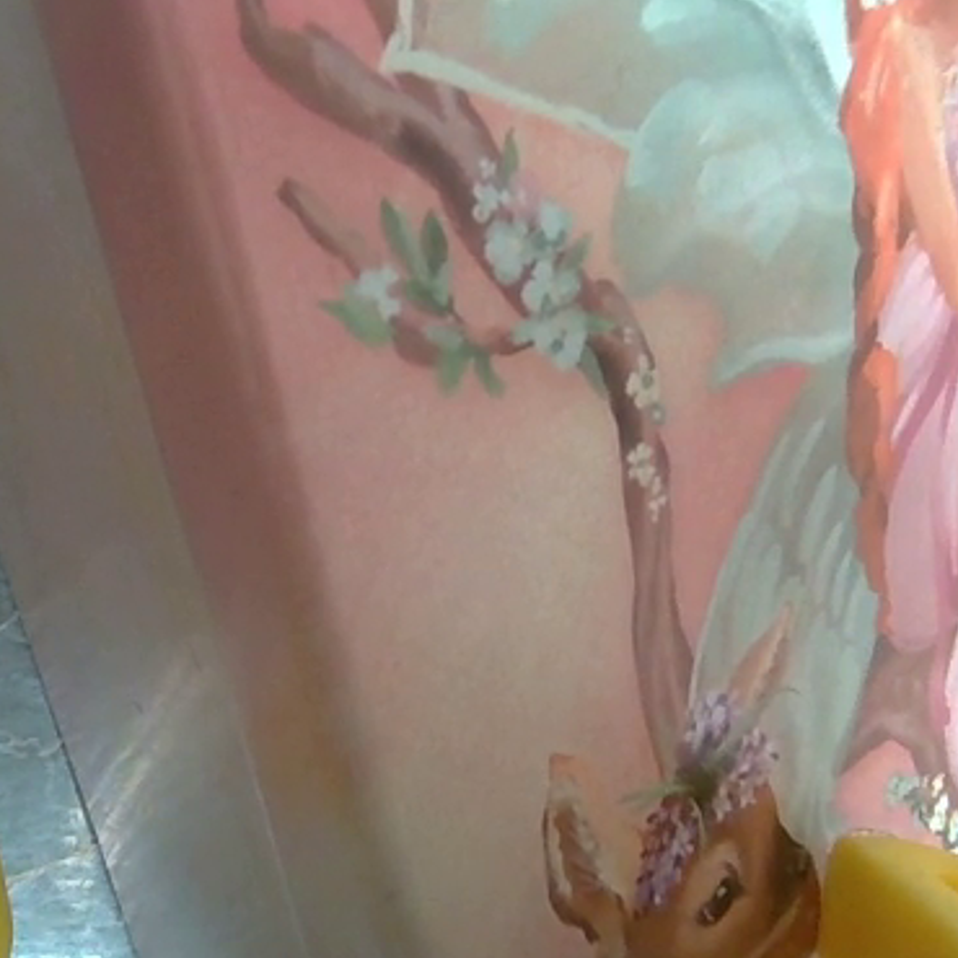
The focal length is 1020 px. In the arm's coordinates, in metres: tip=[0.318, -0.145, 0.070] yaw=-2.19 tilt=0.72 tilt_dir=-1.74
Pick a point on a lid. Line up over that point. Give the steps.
Lid: pixel (925, 638)
Where the gripper would land: (406, 886)
Gap right in the picture: about 0.042 m
Gap up in the picture: about 0.022 m
Picture right, in the arm's axes = (cos(yaw), sin(yaw)) = (cos(-2.19), sin(-2.19)) = (-0.580, -0.814)
Picture up, in the arm's axes = (-sin(yaw), cos(yaw)) = (0.814, -0.580)
Move = gap right * picture right + gap up * picture up = 0.042 * (-0.580, -0.814) + 0.022 * (0.814, -0.580) = (-0.006, -0.047) m
New position = tip + move = (0.318, -0.145) + (-0.006, -0.047) = (0.312, -0.192) m
Distance to move = sqrt((-0.006)^2 + (-0.047)^2) = 0.047 m
Already lined up (within 0.02 m)? 0.047 >= 0.02, so no
